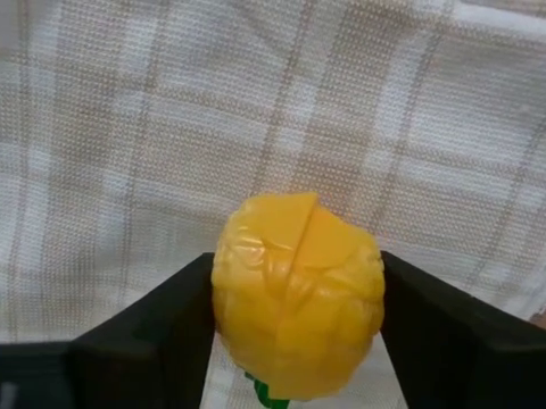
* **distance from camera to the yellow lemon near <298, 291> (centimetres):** 8.0
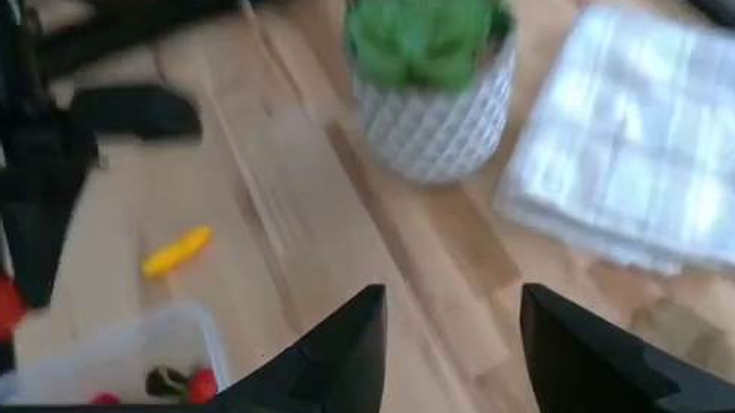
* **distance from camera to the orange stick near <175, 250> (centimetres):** 43.7
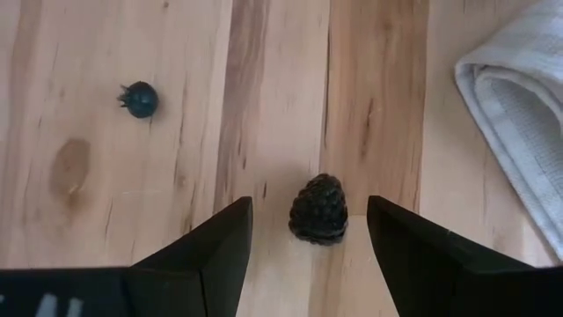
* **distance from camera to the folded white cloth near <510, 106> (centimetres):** 11.2
